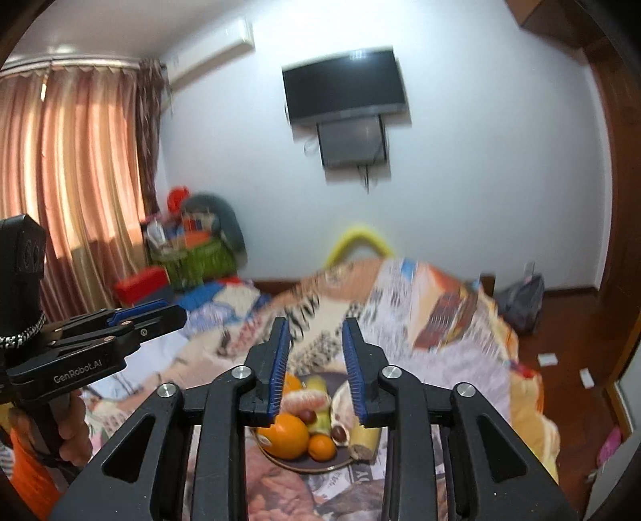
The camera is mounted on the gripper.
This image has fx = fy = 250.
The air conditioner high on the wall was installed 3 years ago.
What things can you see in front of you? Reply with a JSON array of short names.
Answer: ["plate of fruit", "patterned bedspread", "curtains", "wall-mounted screen", "air conditioner", "green bag", "gripper fingers", "hand"]
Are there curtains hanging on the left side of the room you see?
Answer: Yes, long curtains hang on the left side.
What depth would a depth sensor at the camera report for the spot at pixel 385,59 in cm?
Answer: 104
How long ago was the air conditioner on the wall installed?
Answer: 3 years ago.
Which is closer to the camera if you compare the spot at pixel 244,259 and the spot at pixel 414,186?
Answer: spot at pixel 414,186
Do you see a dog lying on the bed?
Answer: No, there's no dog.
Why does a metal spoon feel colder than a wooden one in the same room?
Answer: Metal conducts heat away from your hand faster than wood does.
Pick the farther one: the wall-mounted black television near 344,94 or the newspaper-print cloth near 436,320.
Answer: wall-mounted black television
